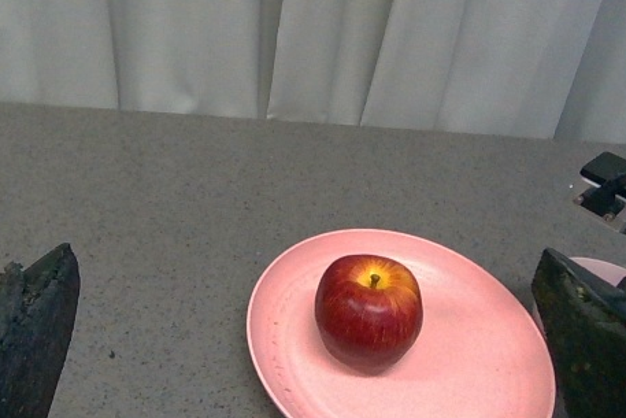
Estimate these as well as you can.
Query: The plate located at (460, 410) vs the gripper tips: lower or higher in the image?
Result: The plate located at (460, 410) is lower in the image.
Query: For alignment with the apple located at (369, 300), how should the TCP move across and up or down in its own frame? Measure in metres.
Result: It's 0.071 metres right and 0.201 metres down.
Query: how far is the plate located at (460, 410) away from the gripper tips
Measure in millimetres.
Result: I'd put it at 351 millimetres.
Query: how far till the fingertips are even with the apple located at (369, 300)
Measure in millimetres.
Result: Estimated 199 millimetres.
